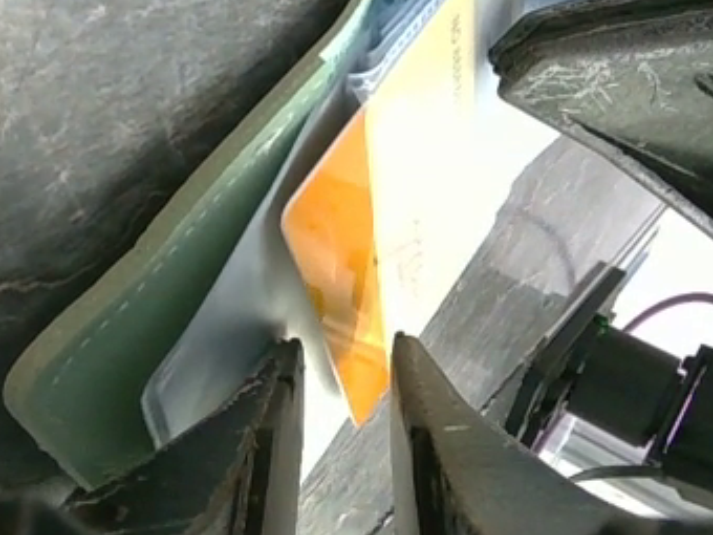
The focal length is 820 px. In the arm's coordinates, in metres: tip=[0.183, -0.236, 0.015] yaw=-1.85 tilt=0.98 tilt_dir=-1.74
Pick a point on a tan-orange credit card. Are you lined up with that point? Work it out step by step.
Tan-orange credit card: pixel (374, 238)
Spot straight below the gripper: (332, 355)
Offset right in the picture ≈ 0.013 m
Offset up in the picture ≈ 0.019 m
Picture right, in the arm's axes = (cos(yaw), sin(yaw)) = (cos(-1.85), sin(-1.85)) = (-0.276, -0.961)
Picture up, in the arm's axes = (-sin(yaw), cos(yaw)) = (0.961, -0.276)
Move = offset right · picture right + offset up · picture up = 0.013 · (-0.276, -0.961) + 0.019 · (0.961, -0.276) = (0.015, -0.018) m
New position = tip + move = (0.183, -0.236) + (0.015, -0.018) = (0.198, -0.254) m
Distance to move = √(0.015² + (-0.018)²) = 0.023 m
Lined up (within 0.02 m)? 0.023 ≥ 0.02, so no
